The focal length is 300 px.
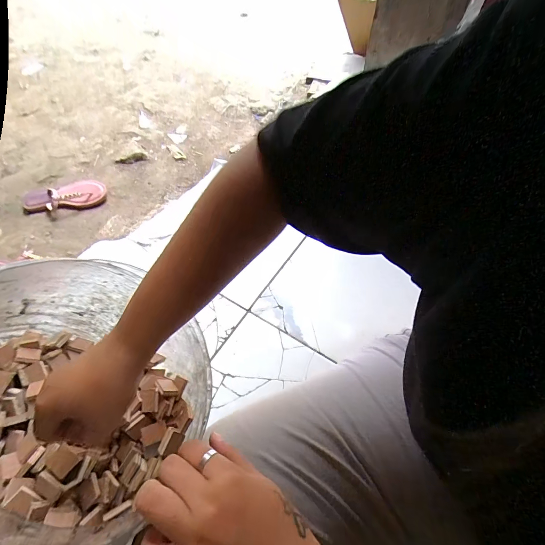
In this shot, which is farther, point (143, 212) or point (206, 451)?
point (143, 212)

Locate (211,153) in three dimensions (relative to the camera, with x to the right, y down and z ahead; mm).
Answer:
(-200, -394, 1003)

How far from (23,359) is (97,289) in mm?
121

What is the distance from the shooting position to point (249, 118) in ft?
3.665

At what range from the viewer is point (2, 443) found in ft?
1.039

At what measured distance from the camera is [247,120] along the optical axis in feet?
3.640

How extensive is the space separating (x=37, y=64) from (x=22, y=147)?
0.605 metres

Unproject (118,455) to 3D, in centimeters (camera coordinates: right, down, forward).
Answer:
(-16.8, 20.0, 33.2)

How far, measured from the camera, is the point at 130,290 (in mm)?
355

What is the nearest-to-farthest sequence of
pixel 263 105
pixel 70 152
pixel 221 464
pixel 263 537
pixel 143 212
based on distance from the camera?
pixel 263 537
pixel 221 464
pixel 143 212
pixel 70 152
pixel 263 105

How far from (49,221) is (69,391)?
79.4cm

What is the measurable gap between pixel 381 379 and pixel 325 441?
0.098m

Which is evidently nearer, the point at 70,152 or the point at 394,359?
the point at 394,359

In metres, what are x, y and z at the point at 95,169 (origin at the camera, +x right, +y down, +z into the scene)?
(-0.542, -0.315, 0.929)

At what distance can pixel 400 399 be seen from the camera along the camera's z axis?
31.9 centimetres

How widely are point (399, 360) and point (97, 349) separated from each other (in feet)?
1.073

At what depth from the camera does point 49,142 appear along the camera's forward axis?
100.3cm

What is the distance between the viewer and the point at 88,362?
234mm

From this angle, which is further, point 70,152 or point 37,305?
point 70,152

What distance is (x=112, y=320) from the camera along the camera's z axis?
1.265 ft

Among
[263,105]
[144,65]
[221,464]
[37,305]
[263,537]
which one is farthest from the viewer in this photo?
[144,65]

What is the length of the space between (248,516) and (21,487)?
0.232 m

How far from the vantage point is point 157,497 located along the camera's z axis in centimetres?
18.8
